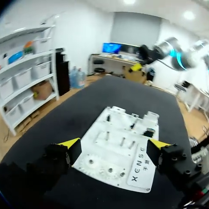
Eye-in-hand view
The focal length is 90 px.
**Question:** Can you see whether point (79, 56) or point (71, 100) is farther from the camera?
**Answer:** point (79, 56)

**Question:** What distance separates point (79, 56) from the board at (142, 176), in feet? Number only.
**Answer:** 8.6

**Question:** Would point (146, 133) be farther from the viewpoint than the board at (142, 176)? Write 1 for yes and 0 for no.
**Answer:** 1

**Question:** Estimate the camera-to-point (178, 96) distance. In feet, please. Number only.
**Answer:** 7.7

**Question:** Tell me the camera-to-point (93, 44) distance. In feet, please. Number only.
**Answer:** 7.8

